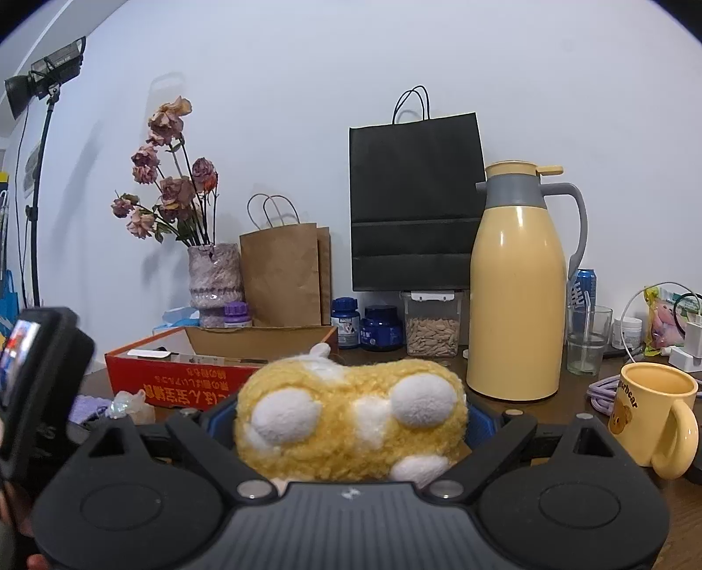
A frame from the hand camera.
<question>Depth check: which is nearer the camera, the surface at (346, 400) or the surface at (181, 520)?</question>
<answer>The surface at (181, 520), I think.</answer>
<question>camera to the surface at (461, 470) distance pls
(Unit: cm)</question>
<answer>Somewhere near 6cm.</answer>
<question>Camera-to-surface at (110, 149) range? (Unit: cm)</question>
<answer>I'd estimate 87cm.</answer>
<question>Which is at less depth: the surface at (567, 245) or the surface at (105, 394)?</question>
<answer>The surface at (105, 394) is the nearer one.</answer>
<question>How far from the camera would you say the surface at (220, 156) is? (Unit: cm)</question>
<answer>Maybe 74cm.</answer>
